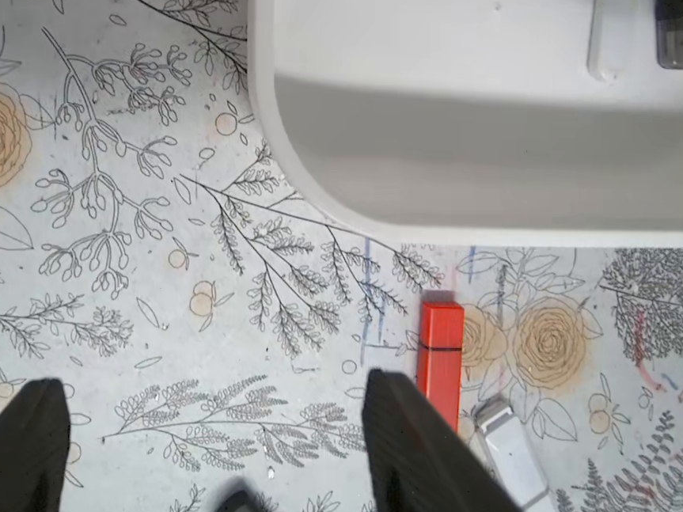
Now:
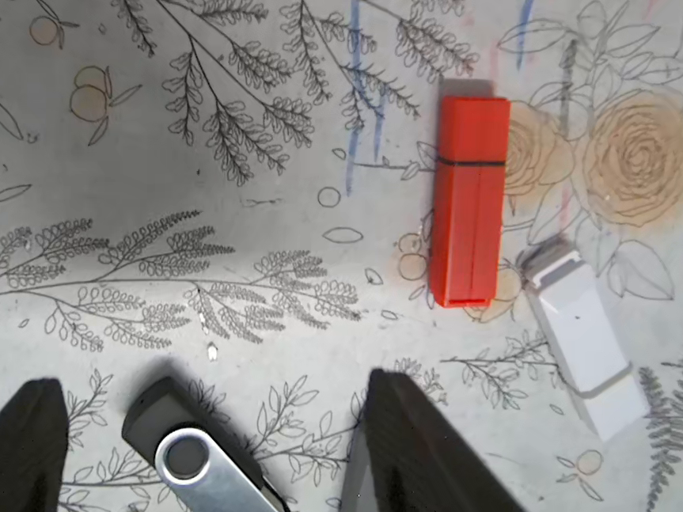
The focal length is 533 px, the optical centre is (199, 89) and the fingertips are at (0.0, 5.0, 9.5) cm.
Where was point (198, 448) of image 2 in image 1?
out of view
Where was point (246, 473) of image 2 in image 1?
out of view
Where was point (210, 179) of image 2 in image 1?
[274, 354]
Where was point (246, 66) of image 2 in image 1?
[299, 281]
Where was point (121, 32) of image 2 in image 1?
[223, 259]
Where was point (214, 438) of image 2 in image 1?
out of view
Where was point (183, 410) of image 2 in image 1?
out of view
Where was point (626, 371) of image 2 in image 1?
[545, 492]
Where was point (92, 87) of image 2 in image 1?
[204, 294]
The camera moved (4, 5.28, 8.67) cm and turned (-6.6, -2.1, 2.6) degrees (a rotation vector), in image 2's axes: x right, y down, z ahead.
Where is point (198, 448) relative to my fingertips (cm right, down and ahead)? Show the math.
Match in image 1: out of view, so can't triangulate
Depth by eye ≈ 14.2 cm
Right of the camera ≈ 0.0 cm
Down from the camera ≈ 9.0 cm
Offset = (right, down, depth) - fingertips = (0.0, 9.0, 14.2) - (0.0, 5.0, 9.5) = (0.0, 4.0, 4.7) cm
Between the fingers? no
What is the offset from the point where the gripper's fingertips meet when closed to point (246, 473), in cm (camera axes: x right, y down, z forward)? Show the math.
Match in image 1: out of view, so can't triangulate
Depth by eye ≈ 14.5 cm
Right of the camera ≈ 1.3 cm
Down from the camera ≈ 9.8 cm
Offset = (right, down, depth) - fingertips = (1.3, 9.8, 14.5) - (0.0, 5.0, 9.5) = (1.3, 4.8, 5.0) cm
Between the fingers? no
